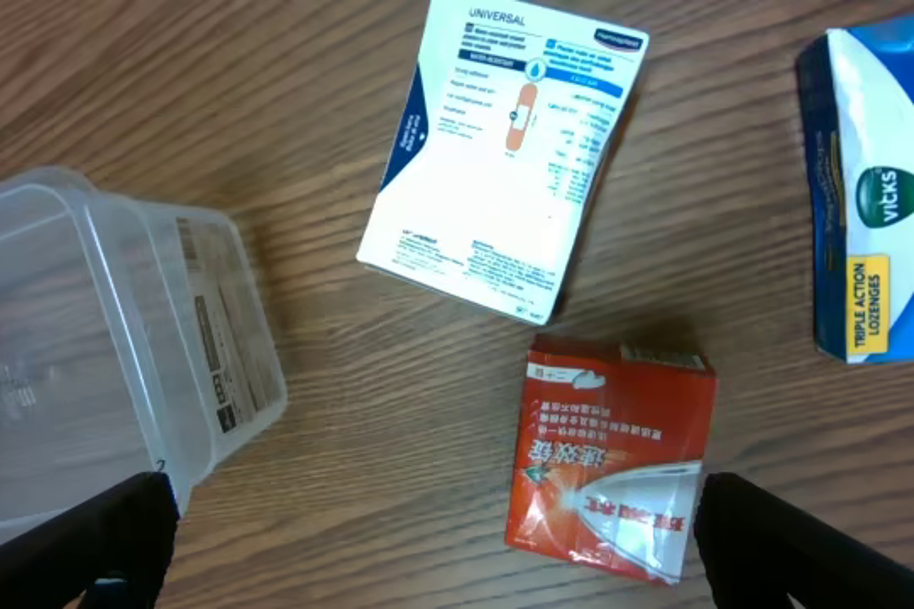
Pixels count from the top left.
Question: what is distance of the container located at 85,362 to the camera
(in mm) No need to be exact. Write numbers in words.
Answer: three hundred nineteen millimetres

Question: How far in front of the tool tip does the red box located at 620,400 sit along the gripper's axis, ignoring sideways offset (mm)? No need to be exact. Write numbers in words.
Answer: one hundred five millimetres

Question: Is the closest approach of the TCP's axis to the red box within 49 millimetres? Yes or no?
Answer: no

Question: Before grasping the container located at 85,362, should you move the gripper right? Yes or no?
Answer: no

